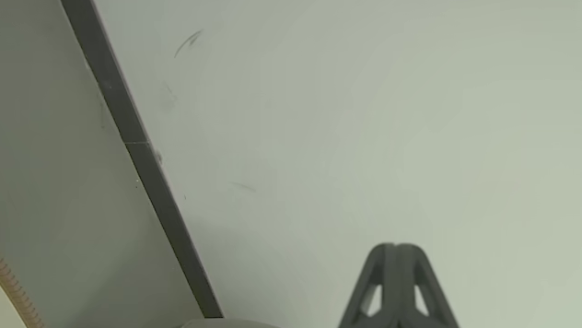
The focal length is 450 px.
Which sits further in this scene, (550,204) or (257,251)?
(257,251)

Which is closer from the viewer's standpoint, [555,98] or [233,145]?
[555,98]

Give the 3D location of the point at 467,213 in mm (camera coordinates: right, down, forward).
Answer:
(326, 89, 793)

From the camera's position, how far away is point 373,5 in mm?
704

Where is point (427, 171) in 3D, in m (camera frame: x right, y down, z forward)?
(0.242, 0.011, 0.782)

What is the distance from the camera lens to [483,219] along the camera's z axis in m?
0.789

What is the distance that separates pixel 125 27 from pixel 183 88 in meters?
0.116

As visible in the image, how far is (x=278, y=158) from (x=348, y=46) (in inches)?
8.95

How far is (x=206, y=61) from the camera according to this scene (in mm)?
782

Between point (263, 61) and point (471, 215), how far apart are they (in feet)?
1.480

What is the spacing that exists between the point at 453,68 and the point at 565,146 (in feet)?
0.789

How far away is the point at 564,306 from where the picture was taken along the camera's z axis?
0.818 metres

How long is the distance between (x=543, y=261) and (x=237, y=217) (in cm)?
60.6

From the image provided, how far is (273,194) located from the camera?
0.856 metres

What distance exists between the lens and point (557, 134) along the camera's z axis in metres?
0.698

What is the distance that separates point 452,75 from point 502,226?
0.994ft

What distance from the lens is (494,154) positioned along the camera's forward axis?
742mm

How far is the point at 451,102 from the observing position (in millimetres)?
731

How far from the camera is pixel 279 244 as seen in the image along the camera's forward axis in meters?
0.896

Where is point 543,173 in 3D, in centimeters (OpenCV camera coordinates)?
(44.6, 1.1, 73.0)
